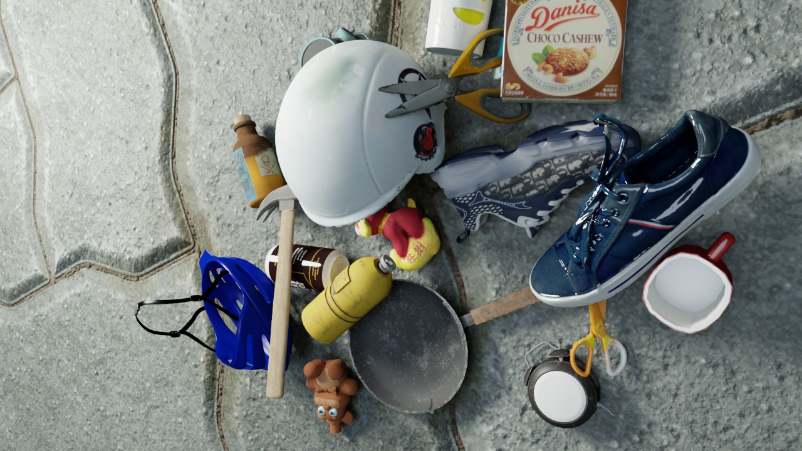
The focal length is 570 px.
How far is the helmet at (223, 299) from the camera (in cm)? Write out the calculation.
Endpoints: (139, 303), (269, 358)
Physical size ≈ 23.0 cm
Size in pixels = √((269 − 139)² + (358 − 303)²) = 141 px
Distance = focal length × physical size / size in pixels = 570 × 23.0 / 141 = 93.0 cm
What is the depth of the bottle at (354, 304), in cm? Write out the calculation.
Endpoints: (307, 332), (392, 259)
Physical size ≈ 16.6 cm
Size in pixels = √((392 − 307)² + (332 − 259)²) = 112 px
Distance = focal length × physical size / size in pixels = 570 × 16.6 / 112 = 84.5 cm
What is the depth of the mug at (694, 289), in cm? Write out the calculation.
Endpoints: (688, 245), (688, 333)
Physical size ≈ 10.0 cm
Size in pixels = 333 − 245 = 88 px
Distance = focal length × physical size / size in pixels = 570 × 10.0 / 88 = 64.8 cm
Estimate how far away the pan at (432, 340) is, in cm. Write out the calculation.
Endpoints: (525, 287), (412, 413)
Physical size ≈ 24.7 cm
Size in pixels = √((525 − 412)² + (413 − 287)²) = 169 px
Distance = focal length × physical size / size in pixels = 570 × 24.7 / 169 = 83.3 cm
